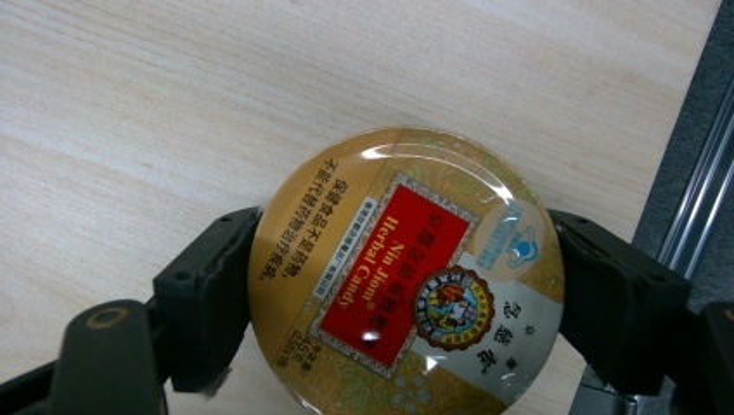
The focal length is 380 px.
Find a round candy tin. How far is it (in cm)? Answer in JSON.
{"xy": [405, 265], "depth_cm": 7.1}
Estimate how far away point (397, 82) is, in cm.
10.4
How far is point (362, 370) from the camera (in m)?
0.071
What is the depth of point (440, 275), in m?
0.072
